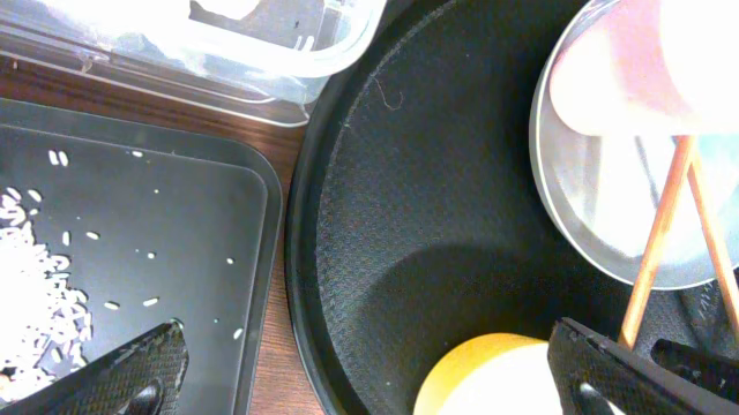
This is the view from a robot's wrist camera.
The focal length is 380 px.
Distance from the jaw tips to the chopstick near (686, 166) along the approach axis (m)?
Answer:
0.118 m.
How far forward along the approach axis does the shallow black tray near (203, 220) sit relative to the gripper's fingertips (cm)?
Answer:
9.8 cm.
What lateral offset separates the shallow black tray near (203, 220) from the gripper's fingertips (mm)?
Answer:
85 mm to the left.
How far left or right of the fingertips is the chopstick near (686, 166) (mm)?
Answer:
170 mm to the right.
